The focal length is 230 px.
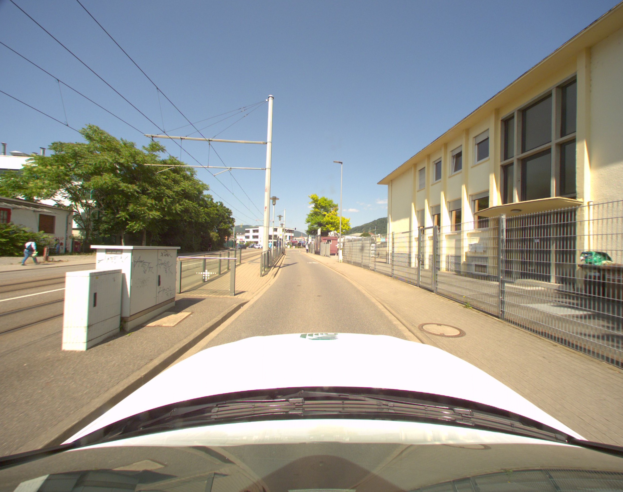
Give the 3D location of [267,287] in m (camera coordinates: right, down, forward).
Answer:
(-1.77, 1.55, 8.55)

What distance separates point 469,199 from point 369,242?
567 centimetres

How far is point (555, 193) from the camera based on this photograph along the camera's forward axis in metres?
7.68

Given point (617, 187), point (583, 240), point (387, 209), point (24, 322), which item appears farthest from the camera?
point (387, 209)

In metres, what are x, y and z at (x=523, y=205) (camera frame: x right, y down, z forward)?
(6.83, -1.27, 7.66)

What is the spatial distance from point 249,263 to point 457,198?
42.2ft

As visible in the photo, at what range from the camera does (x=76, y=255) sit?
21.9 metres

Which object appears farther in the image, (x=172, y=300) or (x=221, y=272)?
(x=221, y=272)

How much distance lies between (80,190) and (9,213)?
21.3 feet

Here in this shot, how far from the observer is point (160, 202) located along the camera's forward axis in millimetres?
22395

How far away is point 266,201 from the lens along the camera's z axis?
43.9ft

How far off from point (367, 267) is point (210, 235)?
40.9 metres

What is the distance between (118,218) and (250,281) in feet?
79.0

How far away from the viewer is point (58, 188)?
21.5m

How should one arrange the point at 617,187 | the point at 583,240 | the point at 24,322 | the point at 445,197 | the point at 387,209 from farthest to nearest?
1. the point at 387,209
2. the point at 445,197
3. the point at 583,240
4. the point at 617,187
5. the point at 24,322

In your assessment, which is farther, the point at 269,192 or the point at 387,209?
the point at 387,209

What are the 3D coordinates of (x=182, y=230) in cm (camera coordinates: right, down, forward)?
(-1872, -200, 3270)

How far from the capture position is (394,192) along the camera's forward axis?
19.5 metres

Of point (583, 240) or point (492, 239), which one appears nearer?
point (583, 240)

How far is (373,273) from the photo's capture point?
1223cm

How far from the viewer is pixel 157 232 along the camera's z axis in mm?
25686

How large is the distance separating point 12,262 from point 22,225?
4.95 metres

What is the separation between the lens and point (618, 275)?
5.70 m
